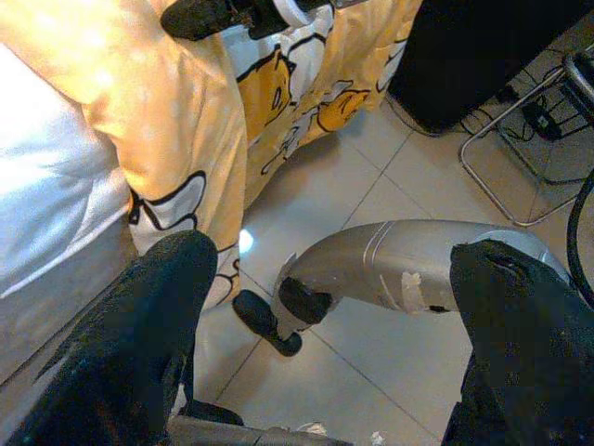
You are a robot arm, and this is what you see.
### How much distance separates the camera from the tiled floor seen at x=370, y=187 (centimetres)?
Roughly 107.6 cm.

### Need to know if the surface at x=382, y=147 is further from the camera than the surface at x=186, y=49.
yes

### Which sits further from the lens, the surface at x=53, y=48 or the surface at x=397, y=151?
the surface at x=397, y=151

### Let me know how far beyond the surface at x=497, y=340 the surface at x=48, y=140 sits along the viewing direction. I need it in centimetres.
Around 18.1 cm, I think.

### Along the viewing direction, how far away is the surface at x=50, y=258 (centimetres)?
29.7 cm or so.

### The surface at x=53, y=48 is how far from the tiled floor seen at x=370, y=187 (centimetres)?
About 91.2 cm.

### Now find how far the surface at x=382, y=147 is from the surface at x=497, y=340. I need it in centimetres.
I'd say 112.7 cm.

